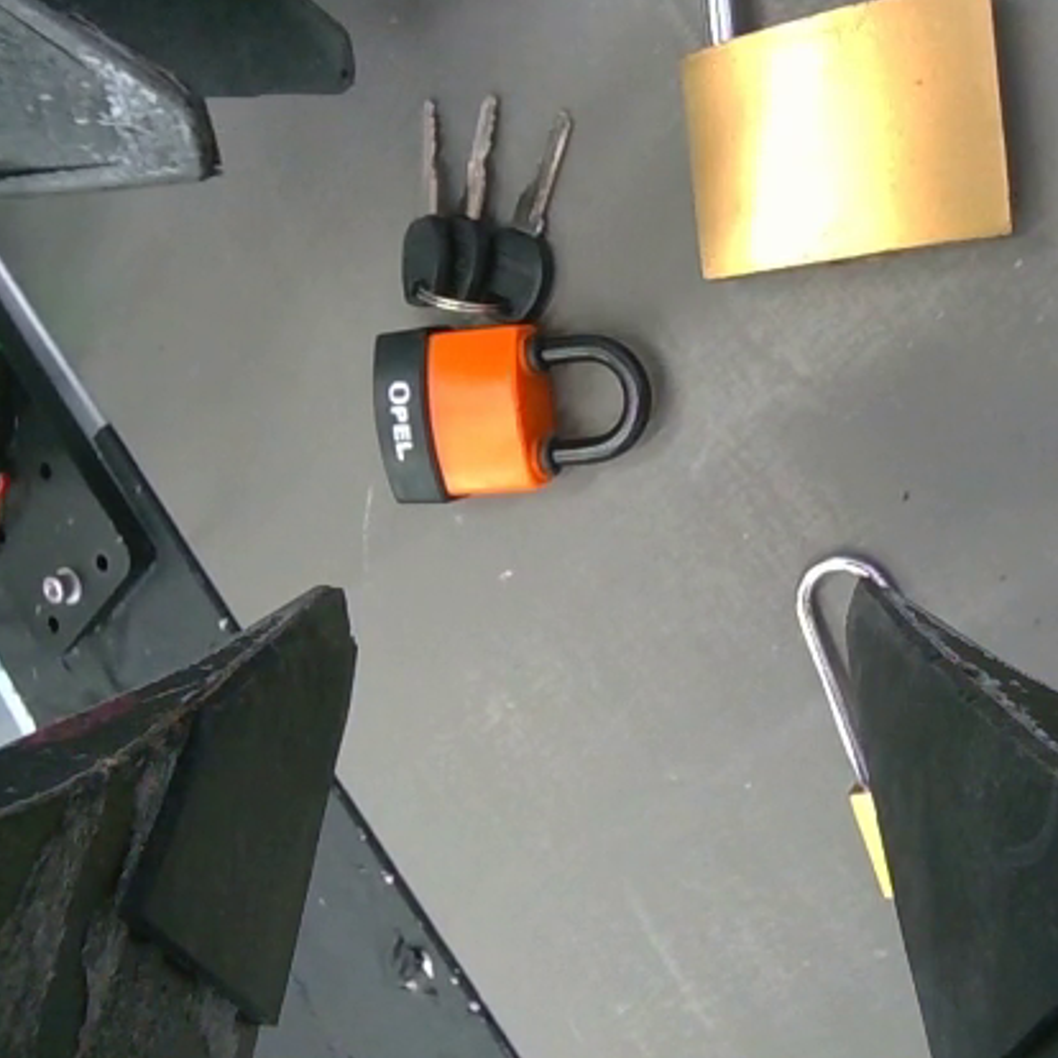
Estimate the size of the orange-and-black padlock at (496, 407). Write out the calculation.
Physical span ≈ 7.2 cm
Edge pixels: (376, 422), (647, 389)
Apparent span = sqrt((647 - 376)^2 + (422 - 389)^2) = 273 px
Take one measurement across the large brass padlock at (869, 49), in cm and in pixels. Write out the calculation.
Physical span ≈ 6.4 cm
Edge pixels: (684, 67), (992, 38)
Apparent span = sqrt((992 - 684)^2 + (67 - 38)^2) = 309 px
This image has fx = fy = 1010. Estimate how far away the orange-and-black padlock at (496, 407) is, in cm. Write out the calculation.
Distance = focal length * physical span / apparent span = 1010 * 7.2 / 273 = 26.6 cm
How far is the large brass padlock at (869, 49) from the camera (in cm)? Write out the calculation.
Distance = focal length * physical span / apparent span = 1010 * 6.4 / 309 = 20.9 cm
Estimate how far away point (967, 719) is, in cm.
10.0
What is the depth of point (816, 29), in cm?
20.4
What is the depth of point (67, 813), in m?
0.07
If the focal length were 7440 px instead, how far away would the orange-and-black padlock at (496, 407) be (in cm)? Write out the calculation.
Distance = focal length * physical span / apparent span = 7440 * 7.2 / 273 = 196.2 cm
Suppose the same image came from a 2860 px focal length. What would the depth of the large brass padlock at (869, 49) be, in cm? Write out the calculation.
Distance = focal length * physical span / apparent span = 2860 * 6.4 / 309 = 59.2 cm
